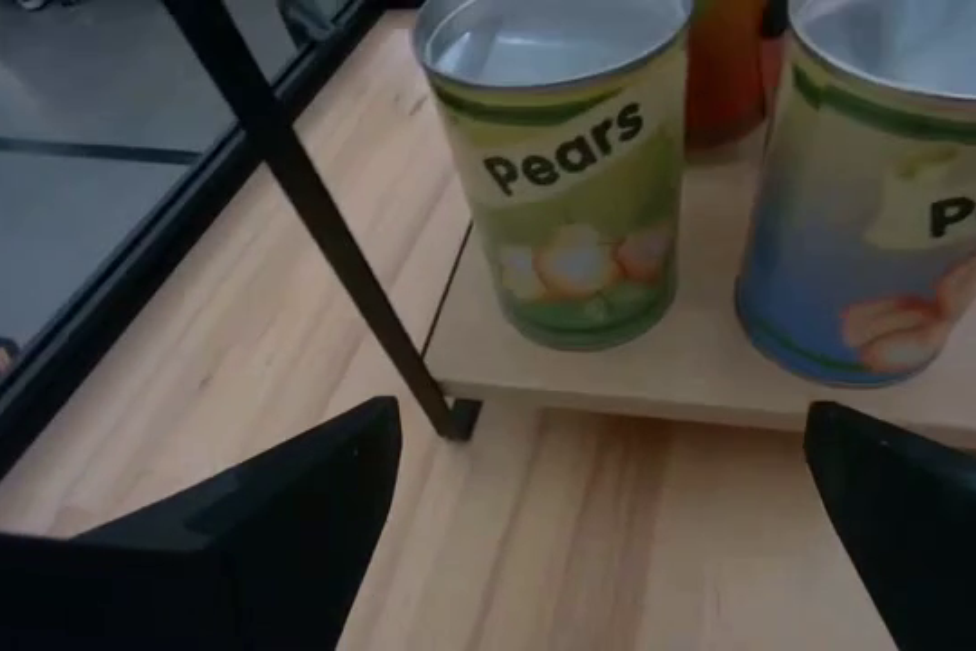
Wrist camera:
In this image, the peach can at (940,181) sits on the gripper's right.
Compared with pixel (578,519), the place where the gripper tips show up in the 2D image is higher.
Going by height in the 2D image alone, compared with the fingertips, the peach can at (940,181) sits higher.
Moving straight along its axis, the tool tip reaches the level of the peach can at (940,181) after 21 mm.
